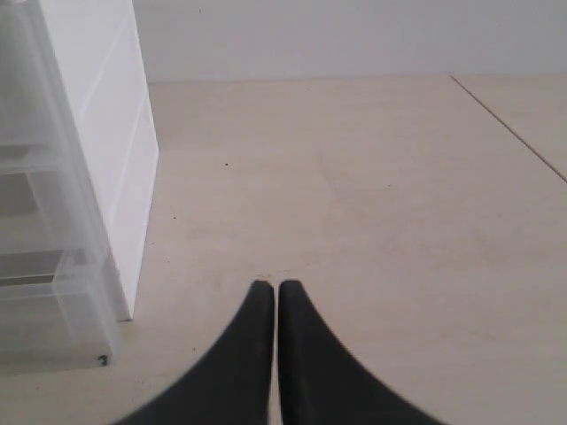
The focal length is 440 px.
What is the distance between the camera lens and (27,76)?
0.602 ft

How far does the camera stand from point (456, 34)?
66.5 centimetres

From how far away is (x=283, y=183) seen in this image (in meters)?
0.460

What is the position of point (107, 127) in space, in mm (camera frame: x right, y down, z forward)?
(-115, -44, 288)

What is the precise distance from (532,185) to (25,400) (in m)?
0.485

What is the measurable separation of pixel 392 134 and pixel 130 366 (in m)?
0.404

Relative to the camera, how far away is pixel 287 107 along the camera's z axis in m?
0.609

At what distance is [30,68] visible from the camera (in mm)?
183

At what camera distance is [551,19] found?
0.663m

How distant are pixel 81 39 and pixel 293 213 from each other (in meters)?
0.239

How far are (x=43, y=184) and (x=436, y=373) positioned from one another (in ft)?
0.850

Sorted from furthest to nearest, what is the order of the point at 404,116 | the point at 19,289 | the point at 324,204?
1. the point at 404,116
2. the point at 324,204
3. the point at 19,289

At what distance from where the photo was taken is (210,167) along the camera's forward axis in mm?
482

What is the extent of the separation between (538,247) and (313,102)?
13.65 inches

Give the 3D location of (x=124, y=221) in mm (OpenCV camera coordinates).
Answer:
(-115, 20, 320)

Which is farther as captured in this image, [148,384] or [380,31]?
[380,31]

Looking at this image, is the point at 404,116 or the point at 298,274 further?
the point at 404,116

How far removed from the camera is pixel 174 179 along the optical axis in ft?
1.519

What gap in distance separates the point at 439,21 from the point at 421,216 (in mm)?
372

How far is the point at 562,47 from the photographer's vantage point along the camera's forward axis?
694 mm

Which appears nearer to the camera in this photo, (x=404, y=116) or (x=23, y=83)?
(x=23, y=83)

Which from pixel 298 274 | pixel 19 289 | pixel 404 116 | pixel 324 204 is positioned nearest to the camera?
pixel 19 289

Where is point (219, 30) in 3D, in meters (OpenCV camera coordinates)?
(-0.090, -0.235, 0.628)
